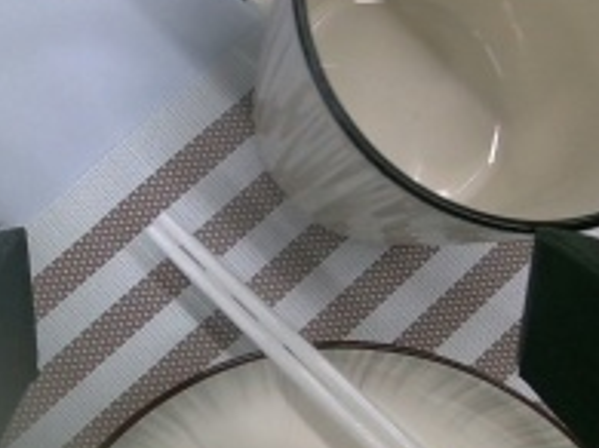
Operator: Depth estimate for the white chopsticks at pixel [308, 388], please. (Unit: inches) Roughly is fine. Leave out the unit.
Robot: 7
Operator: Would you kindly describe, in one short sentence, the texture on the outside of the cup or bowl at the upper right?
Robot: Its outside has a ribbed texture.
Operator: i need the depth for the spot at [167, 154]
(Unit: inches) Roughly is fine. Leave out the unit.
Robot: 8
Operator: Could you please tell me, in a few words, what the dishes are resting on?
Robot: A brown and white striped mat
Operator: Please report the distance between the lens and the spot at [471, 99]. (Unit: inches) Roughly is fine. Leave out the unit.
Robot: 9
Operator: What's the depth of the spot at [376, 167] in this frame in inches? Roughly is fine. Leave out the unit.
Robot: 5
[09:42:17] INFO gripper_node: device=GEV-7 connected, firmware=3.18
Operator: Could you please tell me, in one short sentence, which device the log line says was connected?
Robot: The connected device is GEV-7.
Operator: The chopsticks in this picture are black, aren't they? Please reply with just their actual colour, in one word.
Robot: White
